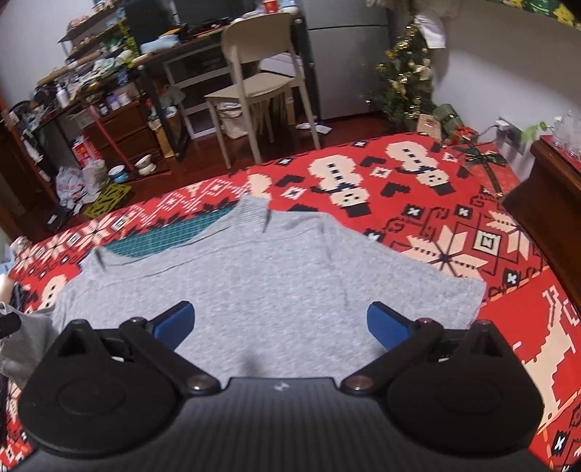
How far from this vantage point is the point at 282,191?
365 mm

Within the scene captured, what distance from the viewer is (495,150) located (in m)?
0.742

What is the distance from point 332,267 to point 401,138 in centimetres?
29.4

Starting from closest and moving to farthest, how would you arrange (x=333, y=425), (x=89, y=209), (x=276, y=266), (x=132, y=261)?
(x=333, y=425), (x=276, y=266), (x=132, y=261), (x=89, y=209)

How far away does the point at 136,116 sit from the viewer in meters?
1.462

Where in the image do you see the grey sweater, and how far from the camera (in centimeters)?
(272,291), 24.8 centimeters

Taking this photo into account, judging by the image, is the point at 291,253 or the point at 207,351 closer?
the point at 207,351

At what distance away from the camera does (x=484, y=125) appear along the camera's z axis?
2.830 ft

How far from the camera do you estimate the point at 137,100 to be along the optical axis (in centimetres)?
141.5

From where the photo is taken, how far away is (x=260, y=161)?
1110 mm

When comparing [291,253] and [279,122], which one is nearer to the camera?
[291,253]

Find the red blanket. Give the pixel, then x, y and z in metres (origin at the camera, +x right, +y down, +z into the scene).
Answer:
(472, 203), at (0.243, -0.043, 0.275)

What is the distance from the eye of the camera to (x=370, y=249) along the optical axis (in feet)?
0.862

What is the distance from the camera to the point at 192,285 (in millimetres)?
264

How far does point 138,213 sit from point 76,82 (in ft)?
6.004

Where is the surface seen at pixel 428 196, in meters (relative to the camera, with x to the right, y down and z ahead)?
(0.188, -0.053, 0.303)

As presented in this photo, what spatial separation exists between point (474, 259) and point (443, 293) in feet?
0.209

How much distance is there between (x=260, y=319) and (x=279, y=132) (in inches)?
60.55

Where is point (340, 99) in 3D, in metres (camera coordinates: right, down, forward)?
(0.372, -0.852, 1.477)
